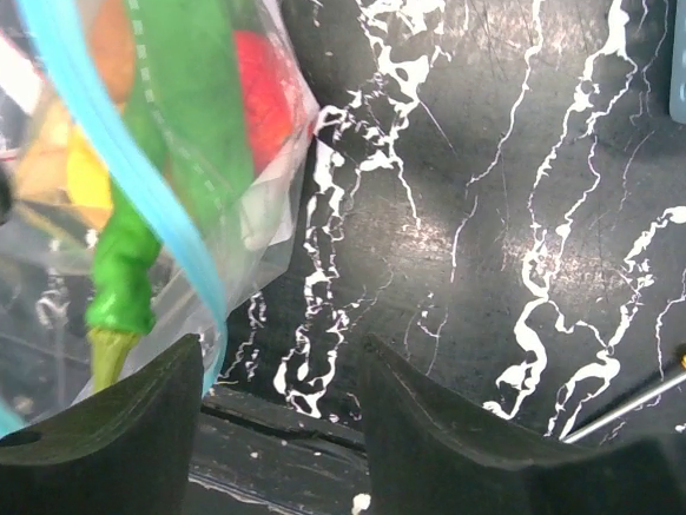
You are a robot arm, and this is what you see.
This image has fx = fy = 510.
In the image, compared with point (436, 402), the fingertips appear higher.
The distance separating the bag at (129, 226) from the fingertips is 0.075 meters.
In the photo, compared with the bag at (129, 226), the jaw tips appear lower.
